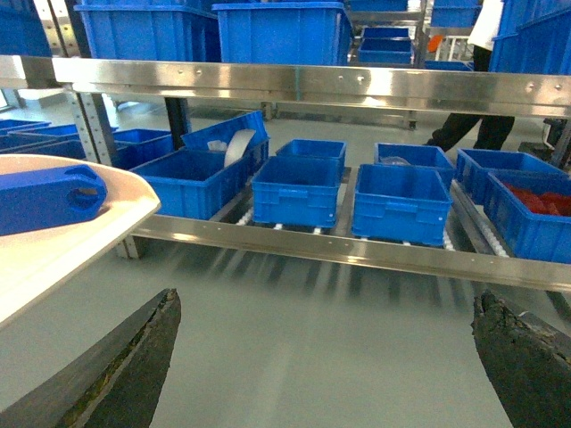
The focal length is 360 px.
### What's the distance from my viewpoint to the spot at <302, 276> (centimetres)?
The spot at <302, 276> sits about 157.1 cm away.

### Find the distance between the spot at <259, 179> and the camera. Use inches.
Maybe 53.4 in.

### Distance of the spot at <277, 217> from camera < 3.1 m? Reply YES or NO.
YES.

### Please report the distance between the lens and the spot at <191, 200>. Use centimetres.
Somewhere near 126.6 cm.

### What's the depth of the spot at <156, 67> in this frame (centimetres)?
I'd estimate 103.9 cm.

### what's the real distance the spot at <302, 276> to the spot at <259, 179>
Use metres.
My estimate is 0.488 m.

